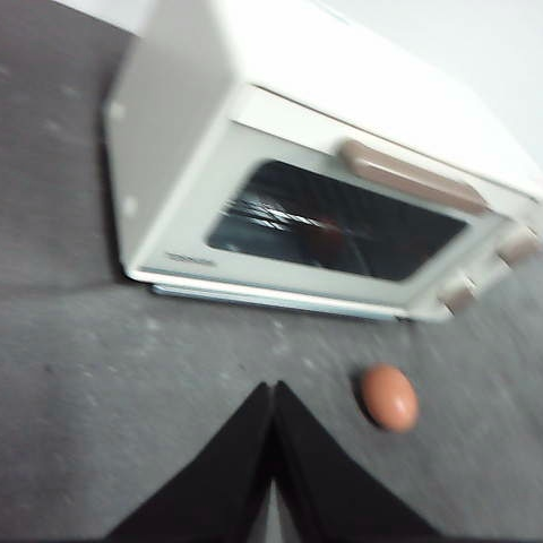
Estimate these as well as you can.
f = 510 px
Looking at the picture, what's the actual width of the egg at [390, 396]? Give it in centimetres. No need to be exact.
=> ~5 centimetres
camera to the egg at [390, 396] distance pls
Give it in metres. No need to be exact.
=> ~0.45 metres
